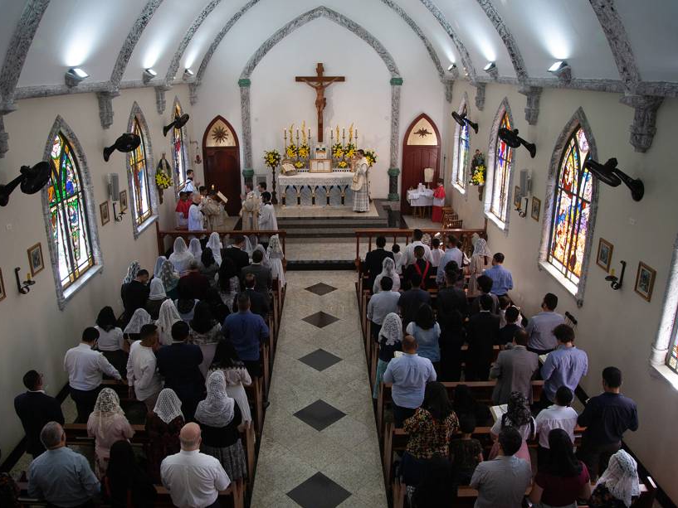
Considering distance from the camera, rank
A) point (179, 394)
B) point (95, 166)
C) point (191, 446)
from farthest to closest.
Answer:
1. point (95, 166)
2. point (179, 394)
3. point (191, 446)

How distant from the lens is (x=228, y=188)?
711 inches

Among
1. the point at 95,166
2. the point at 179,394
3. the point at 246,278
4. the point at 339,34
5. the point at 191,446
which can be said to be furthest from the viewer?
the point at 339,34

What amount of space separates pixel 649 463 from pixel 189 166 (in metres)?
14.1

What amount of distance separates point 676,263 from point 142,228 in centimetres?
976

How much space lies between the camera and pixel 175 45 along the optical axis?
12.9m

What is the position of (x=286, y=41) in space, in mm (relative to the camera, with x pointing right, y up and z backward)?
(-1540, 6265, -17010)

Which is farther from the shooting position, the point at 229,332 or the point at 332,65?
the point at 332,65

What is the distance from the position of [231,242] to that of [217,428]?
814 centimetres

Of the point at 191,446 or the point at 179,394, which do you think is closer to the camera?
the point at 191,446

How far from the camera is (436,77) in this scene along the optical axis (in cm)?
1729

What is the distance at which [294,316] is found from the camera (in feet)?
35.8

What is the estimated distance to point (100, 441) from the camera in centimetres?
528

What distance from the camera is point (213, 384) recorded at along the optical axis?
513 centimetres

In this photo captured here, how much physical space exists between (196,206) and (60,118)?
4610mm

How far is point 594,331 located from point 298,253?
307 inches

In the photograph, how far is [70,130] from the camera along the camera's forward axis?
8.77 meters

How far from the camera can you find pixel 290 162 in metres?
17.5

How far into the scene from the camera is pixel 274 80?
57.0 feet

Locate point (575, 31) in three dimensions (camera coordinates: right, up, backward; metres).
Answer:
(2.94, 2.78, -7.30)

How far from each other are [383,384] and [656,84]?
4.37 m

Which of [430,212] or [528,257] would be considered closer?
[528,257]

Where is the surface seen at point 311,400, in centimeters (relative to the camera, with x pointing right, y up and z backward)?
(-39, -208, -821)
